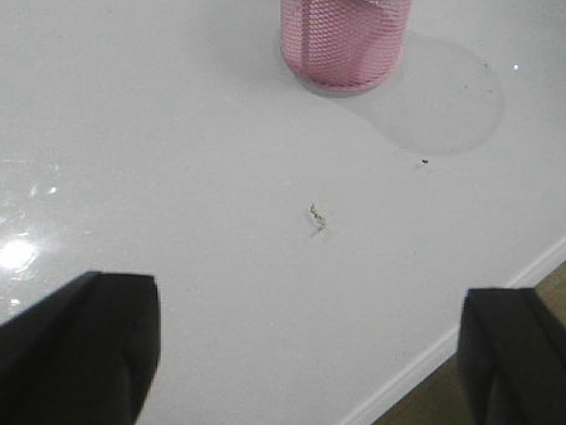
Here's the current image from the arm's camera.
farther object (the surface at (546, 258) | the surface at (517, 289)):
The surface at (546, 258)
farther object (the surface at (81, 361) | the surface at (401, 190)):
The surface at (401, 190)
farther object (the surface at (138, 355) | the surface at (229, 224)):
The surface at (229, 224)
lens-to-surface at (160, 103) distance:
0.385 m
distance from the surface at (138, 355) to the surface at (546, 258):
0.291 m
